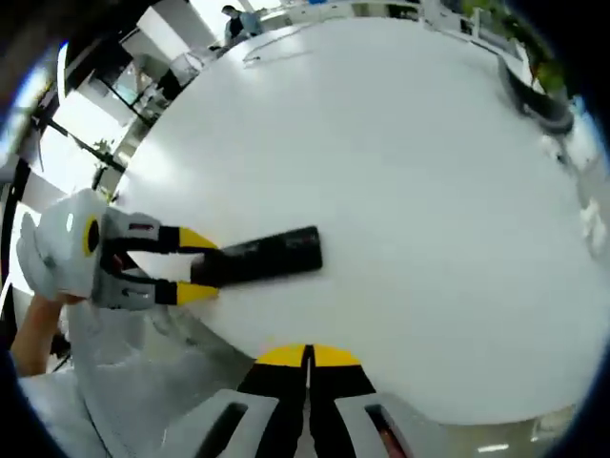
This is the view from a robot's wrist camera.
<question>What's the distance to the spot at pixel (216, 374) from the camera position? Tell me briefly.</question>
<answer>Somewhere near 6.5 in.</answer>
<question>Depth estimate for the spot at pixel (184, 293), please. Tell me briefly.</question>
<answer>About 6.2 in from the camera.</answer>
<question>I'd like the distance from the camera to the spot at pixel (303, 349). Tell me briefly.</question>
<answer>3.6 in or so.</answer>
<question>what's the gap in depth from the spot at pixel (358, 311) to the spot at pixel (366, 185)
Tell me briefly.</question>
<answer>The spot at pixel (366, 185) is farther by 1.0 in.</answer>
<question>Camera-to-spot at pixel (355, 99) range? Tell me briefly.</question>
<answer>Roughly 8.4 in from the viewpoint.</answer>
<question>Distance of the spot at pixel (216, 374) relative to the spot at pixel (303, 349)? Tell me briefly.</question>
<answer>Looks like 5.7 in.</answer>
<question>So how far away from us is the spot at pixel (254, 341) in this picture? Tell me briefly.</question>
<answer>Somewhere near 6.7 in.</answer>
